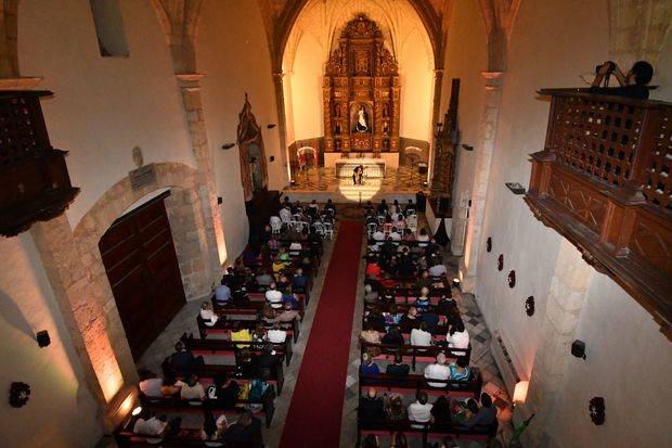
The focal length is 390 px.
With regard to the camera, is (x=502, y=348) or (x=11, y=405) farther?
(x=502, y=348)

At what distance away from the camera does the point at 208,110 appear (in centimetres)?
1120

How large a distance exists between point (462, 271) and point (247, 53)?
11026 millimetres

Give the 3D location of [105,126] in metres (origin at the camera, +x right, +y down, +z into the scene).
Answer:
(-4.40, -1.86, 7.36)

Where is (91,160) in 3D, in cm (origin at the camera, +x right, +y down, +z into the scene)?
(-444, -116, 700)

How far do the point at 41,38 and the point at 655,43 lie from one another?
8215 mm

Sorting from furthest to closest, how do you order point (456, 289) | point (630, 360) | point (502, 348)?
point (456, 289)
point (502, 348)
point (630, 360)

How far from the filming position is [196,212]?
10727 mm

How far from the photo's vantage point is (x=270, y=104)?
1788 centimetres

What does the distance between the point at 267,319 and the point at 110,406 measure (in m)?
3.49

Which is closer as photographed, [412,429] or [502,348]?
[412,429]

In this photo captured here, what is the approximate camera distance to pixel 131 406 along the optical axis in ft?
25.3

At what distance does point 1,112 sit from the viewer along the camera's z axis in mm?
4555

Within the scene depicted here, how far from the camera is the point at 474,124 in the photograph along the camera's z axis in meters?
11.6

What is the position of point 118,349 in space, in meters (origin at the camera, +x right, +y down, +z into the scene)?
(-4.30, 2.49, 7.62)

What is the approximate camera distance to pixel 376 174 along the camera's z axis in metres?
22.3

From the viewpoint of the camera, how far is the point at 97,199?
283 inches

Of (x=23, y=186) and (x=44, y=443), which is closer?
(x=23, y=186)

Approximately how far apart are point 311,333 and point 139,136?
241 inches

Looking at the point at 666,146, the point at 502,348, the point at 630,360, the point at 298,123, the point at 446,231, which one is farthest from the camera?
the point at 298,123

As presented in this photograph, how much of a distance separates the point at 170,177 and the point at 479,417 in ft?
27.9

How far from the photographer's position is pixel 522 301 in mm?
7645

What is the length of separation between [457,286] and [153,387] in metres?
8.55
